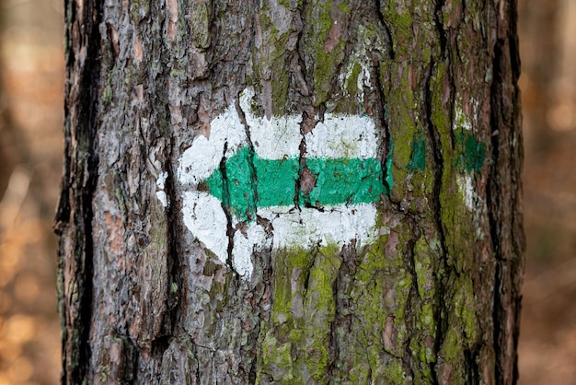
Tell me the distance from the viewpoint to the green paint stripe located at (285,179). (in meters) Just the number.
0.619
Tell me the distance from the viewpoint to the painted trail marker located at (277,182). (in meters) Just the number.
0.619
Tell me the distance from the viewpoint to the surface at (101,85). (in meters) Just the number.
0.663
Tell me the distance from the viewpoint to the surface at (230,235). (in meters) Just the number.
0.627
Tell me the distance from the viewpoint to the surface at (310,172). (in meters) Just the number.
0.619
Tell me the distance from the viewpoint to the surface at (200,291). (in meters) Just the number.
0.634
